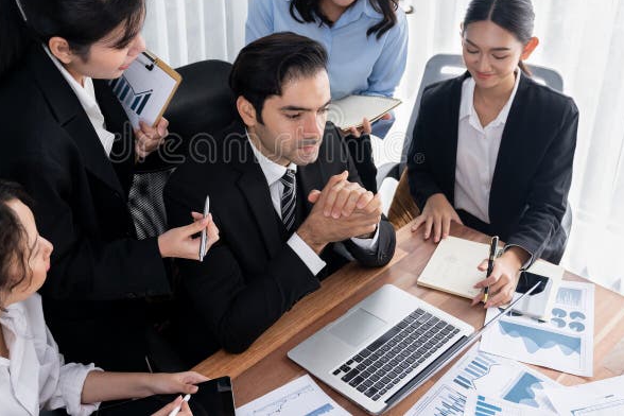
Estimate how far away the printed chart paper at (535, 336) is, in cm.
141.5
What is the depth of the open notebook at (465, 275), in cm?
163.8
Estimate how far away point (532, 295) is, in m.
1.525
